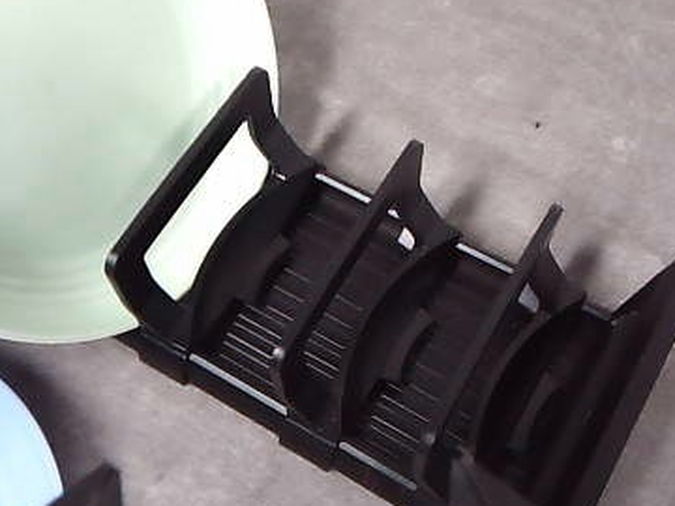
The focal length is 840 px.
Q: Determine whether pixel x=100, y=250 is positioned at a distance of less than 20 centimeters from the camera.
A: nope
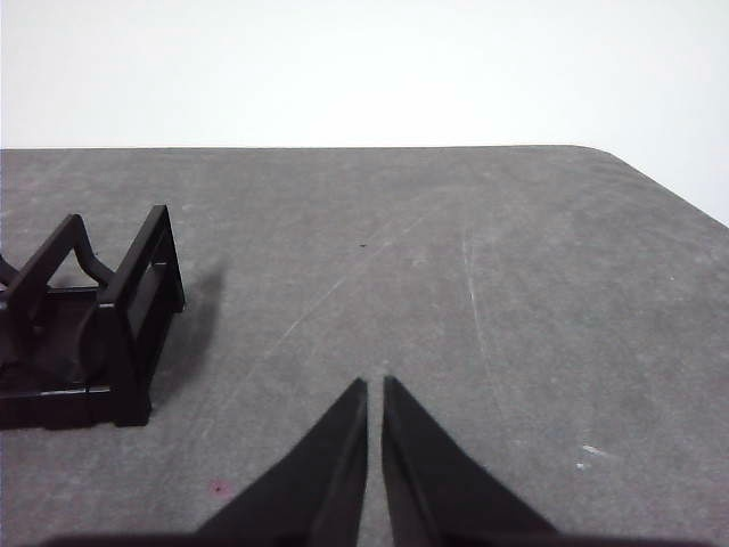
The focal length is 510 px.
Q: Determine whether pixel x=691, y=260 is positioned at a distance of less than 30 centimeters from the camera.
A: nope
